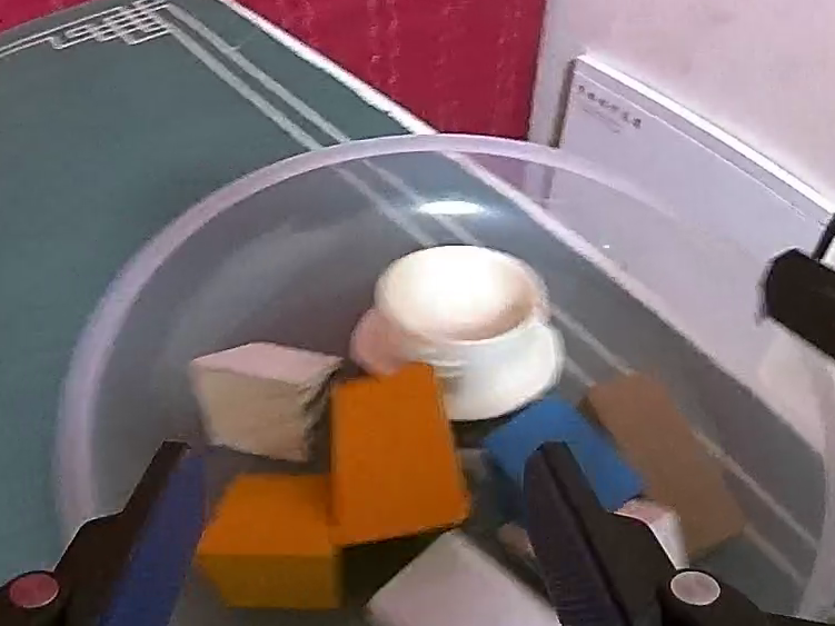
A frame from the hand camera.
the orange block @ (x=398, y=479) est. width = 3.0 cm
